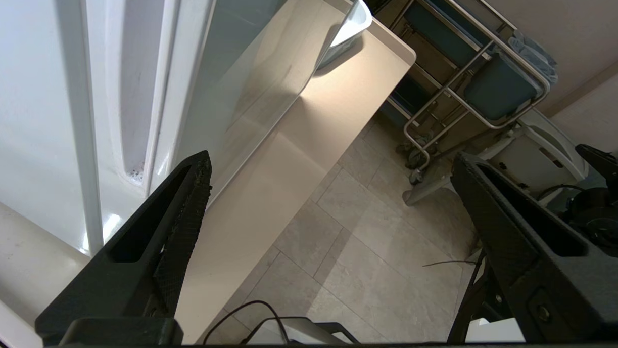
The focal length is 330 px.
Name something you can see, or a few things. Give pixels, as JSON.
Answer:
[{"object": "door", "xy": [244, 65]}, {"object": "recessed groove", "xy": [132, 90]}]

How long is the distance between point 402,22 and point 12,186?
1.72 metres

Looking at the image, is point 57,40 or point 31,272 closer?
point 57,40

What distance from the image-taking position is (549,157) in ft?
5.21

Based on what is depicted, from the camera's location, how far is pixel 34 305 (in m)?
0.26

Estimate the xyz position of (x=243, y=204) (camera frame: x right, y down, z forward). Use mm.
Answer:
(-79, 36, 396)

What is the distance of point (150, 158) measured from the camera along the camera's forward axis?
158 millimetres

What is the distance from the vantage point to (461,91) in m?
1.69

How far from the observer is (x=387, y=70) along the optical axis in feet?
2.52

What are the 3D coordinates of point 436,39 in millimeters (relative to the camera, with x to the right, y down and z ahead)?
(594, -631, 1568)

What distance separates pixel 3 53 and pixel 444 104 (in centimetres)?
188.2

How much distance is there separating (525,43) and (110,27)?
1.95m

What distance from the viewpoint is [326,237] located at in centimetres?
153.3

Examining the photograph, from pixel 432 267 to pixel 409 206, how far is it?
357mm

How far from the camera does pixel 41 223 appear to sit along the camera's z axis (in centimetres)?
27.8

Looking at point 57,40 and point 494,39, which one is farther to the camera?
point 494,39

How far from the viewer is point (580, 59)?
1660 millimetres

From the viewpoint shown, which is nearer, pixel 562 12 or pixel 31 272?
pixel 31 272
